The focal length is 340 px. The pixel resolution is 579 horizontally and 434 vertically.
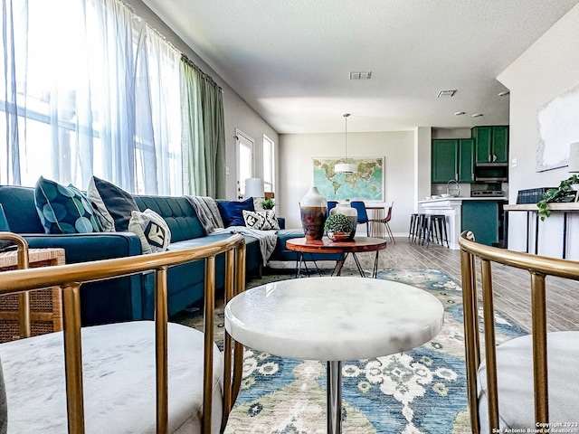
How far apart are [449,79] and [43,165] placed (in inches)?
196

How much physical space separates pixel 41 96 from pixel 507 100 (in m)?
6.54

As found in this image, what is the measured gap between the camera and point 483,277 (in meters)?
0.55

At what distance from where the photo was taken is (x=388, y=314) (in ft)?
2.02

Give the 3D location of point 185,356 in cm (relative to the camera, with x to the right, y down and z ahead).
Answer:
(-22, 30, 73)

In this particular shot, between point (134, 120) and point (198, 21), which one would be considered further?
point (198, 21)

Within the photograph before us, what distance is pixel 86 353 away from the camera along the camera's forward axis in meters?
0.73

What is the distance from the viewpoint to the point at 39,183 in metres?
1.60

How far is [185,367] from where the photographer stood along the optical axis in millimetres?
687

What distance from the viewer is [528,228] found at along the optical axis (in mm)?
4082

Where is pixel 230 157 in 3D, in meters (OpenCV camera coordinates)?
(-0.92, -0.92, 5.27)

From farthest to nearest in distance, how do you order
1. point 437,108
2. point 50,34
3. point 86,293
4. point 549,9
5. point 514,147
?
point 437,108 → point 514,147 → point 549,9 → point 50,34 → point 86,293

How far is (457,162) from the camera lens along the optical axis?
7684 millimetres

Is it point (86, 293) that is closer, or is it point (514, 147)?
point (86, 293)

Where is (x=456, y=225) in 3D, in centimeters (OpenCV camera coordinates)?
(279, 14, 570)

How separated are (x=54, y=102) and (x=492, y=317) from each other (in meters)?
2.49

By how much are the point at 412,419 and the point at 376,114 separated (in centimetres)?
632

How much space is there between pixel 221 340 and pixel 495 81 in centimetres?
527

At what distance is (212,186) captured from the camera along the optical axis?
14.4 ft

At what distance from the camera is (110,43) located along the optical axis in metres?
2.57

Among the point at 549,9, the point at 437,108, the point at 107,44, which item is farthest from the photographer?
the point at 437,108

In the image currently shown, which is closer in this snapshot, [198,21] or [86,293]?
[86,293]

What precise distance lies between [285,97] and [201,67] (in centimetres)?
174
